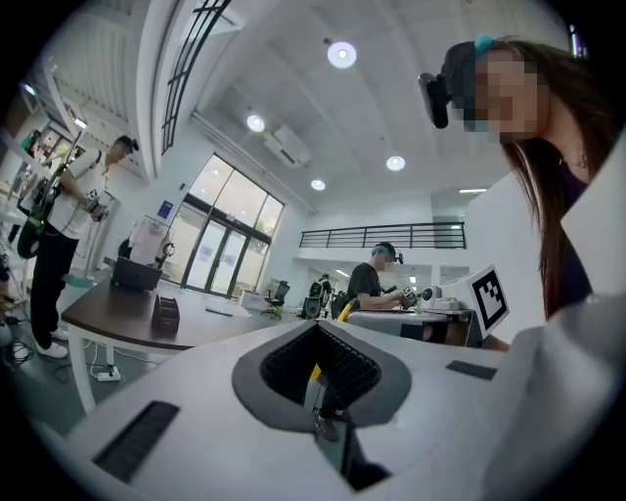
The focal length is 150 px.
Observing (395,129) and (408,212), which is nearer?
(395,129)

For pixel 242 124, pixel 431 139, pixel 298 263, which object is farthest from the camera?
pixel 298 263

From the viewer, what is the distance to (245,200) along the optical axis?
483.8cm

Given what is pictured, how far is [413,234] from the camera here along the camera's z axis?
12.440 ft

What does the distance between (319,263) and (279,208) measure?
280.4 centimetres

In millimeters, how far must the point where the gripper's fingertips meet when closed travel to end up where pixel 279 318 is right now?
4585

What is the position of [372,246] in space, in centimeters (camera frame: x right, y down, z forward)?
(182.0, -9.3, 442.3)

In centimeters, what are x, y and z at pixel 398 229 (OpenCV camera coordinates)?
(256.9, -59.6, 410.3)

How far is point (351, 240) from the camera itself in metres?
4.966

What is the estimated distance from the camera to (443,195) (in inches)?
145.60

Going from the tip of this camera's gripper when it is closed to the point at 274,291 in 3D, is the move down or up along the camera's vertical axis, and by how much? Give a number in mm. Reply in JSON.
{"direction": "down", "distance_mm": 1330}

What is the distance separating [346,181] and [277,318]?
5422 millimetres

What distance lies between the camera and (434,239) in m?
3.407

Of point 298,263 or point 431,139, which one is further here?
point 298,263

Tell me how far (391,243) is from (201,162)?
615.4 cm

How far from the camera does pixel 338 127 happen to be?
3609 mm

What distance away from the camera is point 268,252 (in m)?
5.380

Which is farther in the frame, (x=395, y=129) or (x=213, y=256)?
(x=213, y=256)

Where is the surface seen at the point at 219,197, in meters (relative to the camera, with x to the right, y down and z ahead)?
(-3.008, -1.663, 4.124)

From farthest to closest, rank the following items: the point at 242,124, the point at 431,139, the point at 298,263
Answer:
1. the point at 298,263
2. the point at 242,124
3. the point at 431,139

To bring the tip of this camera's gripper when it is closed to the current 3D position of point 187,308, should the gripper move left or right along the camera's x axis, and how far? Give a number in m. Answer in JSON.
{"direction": "left", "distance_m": 0.835}

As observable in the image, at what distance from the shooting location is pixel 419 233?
12.121 ft

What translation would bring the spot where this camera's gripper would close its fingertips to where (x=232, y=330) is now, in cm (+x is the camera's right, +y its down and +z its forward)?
(-48.7, 42.6, 63.3)

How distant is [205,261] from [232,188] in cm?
255.8

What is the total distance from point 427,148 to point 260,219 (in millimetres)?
6017

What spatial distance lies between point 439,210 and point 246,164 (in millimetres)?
6471

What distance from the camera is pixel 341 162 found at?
4.725 metres
